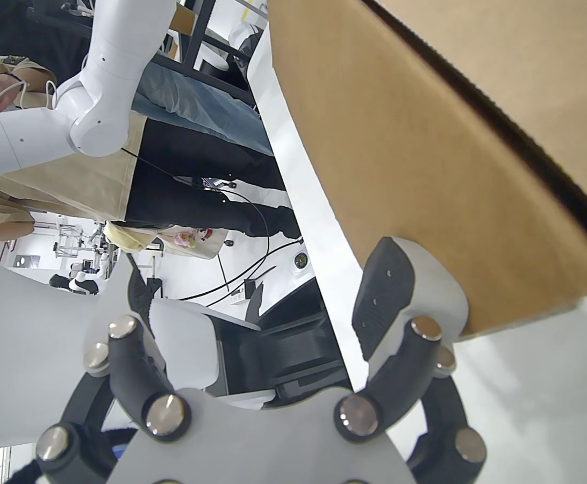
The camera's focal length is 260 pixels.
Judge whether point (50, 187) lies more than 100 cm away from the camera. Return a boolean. False
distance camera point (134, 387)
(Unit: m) The distance between the lens and point (134, 387) is 0.062 m.
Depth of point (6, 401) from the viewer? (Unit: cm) Seen from the camera, point (6, 401) lies at a depth of 24.9 cm.
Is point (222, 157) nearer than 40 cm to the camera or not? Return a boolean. False
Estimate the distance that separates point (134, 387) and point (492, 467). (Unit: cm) Going straight from point (134, 387) to point (492, 467) covers 23.9 cm.
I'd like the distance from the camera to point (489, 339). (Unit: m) The estimated depth of point (489, 339) from the camera is 0.187 m.
